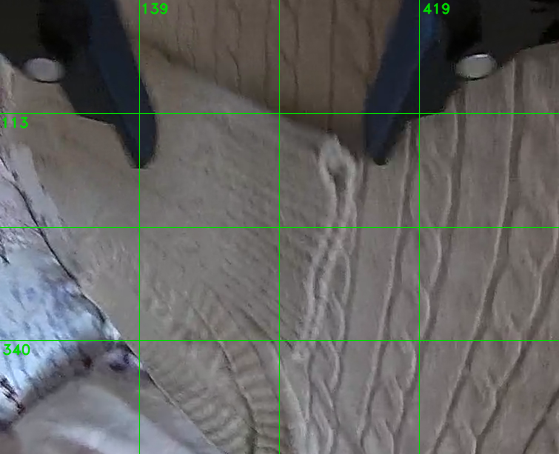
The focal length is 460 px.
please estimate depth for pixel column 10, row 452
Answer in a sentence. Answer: That's 8.5 inches.
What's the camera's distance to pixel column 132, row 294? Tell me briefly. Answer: Depth: 10.6 inches.
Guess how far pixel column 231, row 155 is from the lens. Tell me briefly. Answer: Approximately 6.8 inches.
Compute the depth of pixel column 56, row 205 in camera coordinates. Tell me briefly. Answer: Roughly 15.1 inches from the viewpoint.
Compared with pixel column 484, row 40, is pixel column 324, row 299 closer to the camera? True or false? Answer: False.
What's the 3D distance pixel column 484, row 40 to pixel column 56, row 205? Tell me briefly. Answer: Around 15.5 inches, point to point.
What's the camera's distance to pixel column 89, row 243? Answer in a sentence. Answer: That's 12.0 inches.
